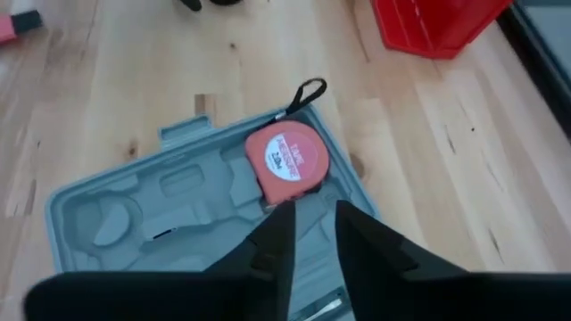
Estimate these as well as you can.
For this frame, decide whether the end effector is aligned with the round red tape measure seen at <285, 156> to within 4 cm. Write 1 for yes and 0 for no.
1
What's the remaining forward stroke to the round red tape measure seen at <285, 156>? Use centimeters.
The approach-axis offset between the TCP and the round red tape measure seen at <285, 156> is 11.2 cm.
